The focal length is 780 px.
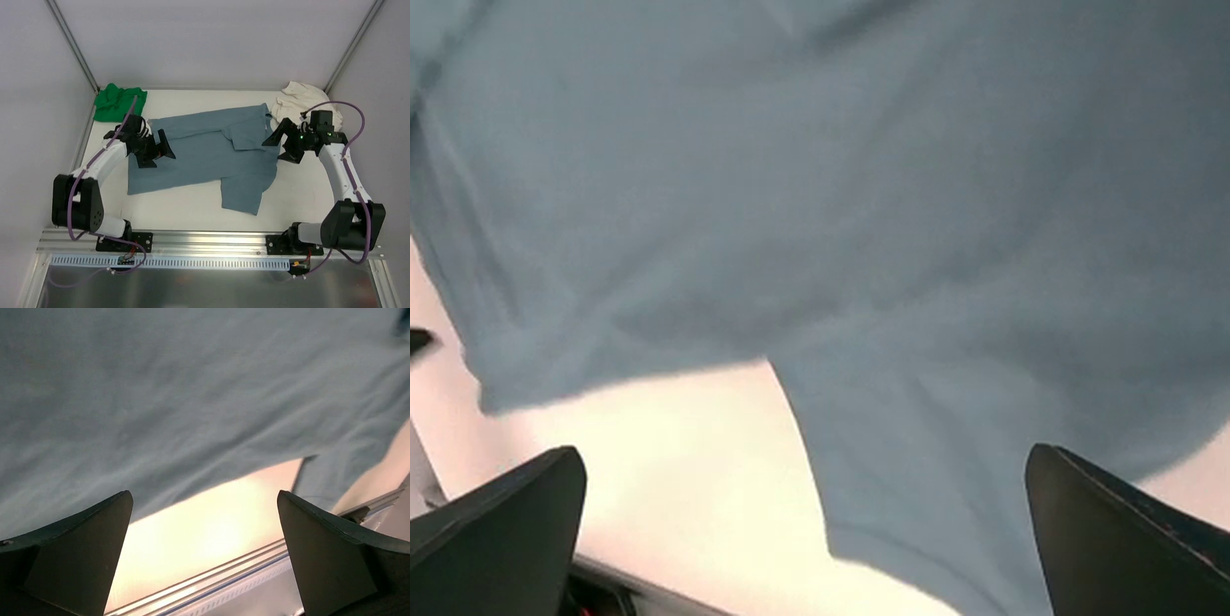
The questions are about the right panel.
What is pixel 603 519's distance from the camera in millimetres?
595

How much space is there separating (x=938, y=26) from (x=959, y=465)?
0.584 ft

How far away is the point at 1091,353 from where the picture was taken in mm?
278

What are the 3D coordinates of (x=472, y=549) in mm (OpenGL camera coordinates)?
(-46, -32, -99)

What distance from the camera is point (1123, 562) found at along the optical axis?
103mm

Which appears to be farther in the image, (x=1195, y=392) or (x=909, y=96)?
(x=909, y=96)

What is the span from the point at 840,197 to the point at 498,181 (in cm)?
28.8

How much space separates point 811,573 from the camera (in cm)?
44.1

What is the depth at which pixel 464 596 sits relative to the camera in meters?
0.096

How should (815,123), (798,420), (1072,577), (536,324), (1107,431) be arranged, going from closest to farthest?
(1072,577) < (1107,431) < (815,123) < (798,420) < (536,324)

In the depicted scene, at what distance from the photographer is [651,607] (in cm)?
59.8

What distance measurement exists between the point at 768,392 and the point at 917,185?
0.154m

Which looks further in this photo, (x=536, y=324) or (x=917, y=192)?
(x=536, y=324)

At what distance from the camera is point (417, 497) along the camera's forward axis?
870 mm

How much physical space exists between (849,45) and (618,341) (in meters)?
0.249

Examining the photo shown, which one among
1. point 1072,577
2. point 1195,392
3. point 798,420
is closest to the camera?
point 1072,577

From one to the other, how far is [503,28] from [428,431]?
50.8 cm

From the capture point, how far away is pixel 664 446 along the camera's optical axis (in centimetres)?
49.5

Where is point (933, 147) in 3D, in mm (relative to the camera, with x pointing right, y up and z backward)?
(42, 59, -293)

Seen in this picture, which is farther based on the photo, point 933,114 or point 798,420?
point 798,420

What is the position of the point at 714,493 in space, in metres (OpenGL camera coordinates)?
(-0.066, -0.117, -0.478)

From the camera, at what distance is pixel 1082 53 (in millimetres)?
247

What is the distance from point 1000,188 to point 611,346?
0.289m
